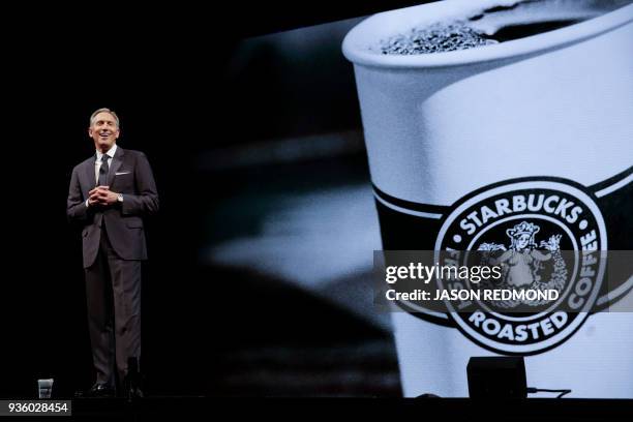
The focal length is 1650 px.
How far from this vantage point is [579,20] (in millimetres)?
5812

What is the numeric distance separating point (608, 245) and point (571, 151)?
0.36 m

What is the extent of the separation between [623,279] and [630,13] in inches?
38.0

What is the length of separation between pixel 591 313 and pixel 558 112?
70 centimetres

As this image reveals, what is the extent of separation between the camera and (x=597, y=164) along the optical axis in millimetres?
5492

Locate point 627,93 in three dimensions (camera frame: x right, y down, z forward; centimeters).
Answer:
(105, -40, 555)

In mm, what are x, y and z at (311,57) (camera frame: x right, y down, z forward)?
(-19, -630, 6770)

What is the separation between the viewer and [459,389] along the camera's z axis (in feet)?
18.5

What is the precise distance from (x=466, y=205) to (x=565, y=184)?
384 mm

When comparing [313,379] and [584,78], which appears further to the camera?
[313,379]

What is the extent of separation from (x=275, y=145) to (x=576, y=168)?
1.67 metres

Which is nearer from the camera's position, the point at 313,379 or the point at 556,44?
the point at 556,44

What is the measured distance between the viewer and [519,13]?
6.02m

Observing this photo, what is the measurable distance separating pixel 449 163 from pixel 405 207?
1.14ft

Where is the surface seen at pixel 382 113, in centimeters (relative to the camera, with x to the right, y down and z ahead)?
(23, -34, 577)

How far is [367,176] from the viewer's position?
6.45 meters

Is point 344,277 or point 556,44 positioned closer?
point 556,44

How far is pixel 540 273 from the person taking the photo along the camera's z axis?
5852mm

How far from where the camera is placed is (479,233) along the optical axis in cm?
600

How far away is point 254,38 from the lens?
7004mm

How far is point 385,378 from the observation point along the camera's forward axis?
638cm
